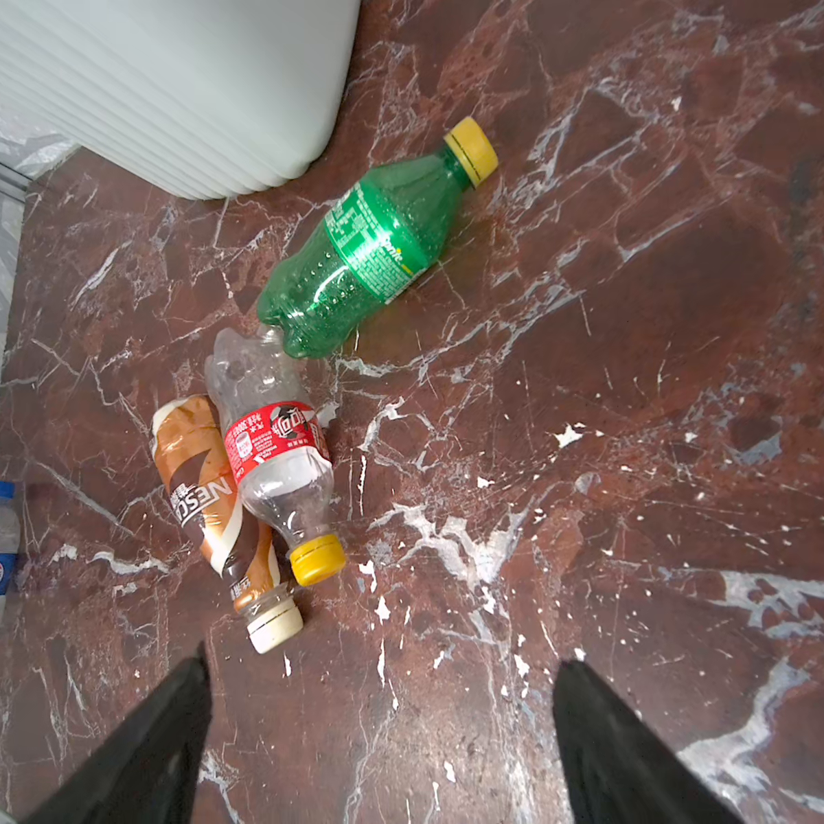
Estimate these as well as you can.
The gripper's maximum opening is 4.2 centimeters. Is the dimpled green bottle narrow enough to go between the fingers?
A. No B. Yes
A.
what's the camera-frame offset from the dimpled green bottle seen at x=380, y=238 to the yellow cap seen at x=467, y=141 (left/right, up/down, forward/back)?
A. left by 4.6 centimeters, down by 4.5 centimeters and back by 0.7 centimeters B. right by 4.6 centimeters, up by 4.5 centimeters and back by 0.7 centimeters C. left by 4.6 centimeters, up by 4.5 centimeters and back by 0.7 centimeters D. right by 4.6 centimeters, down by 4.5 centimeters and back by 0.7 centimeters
B.
